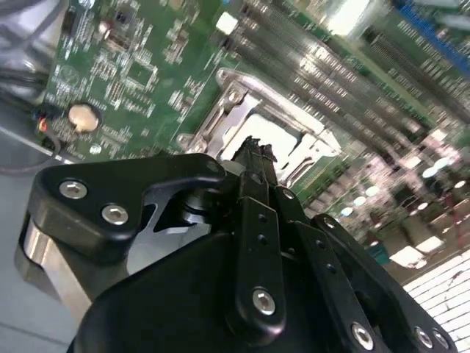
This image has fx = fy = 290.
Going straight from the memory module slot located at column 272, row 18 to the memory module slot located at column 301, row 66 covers 33 millimeters.
